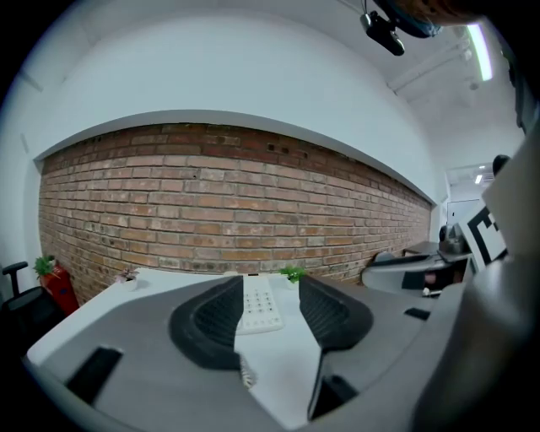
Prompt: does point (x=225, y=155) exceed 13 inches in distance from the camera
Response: yep

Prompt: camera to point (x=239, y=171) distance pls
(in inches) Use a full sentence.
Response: The range from the camera to point (x=239, y=171) is 21.4 inches.

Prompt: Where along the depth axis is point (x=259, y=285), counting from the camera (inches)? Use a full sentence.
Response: Point (x=259, y=285) is at a depth of 14.9 inches.

